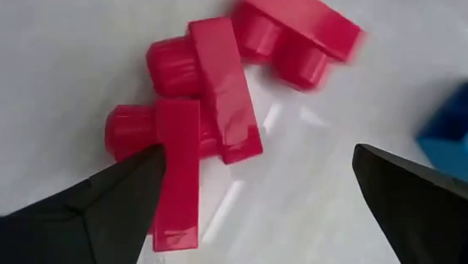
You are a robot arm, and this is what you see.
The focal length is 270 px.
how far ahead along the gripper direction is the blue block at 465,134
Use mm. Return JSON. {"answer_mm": 39}
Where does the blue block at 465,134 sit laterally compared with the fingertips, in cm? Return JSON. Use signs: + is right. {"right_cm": 11.8}
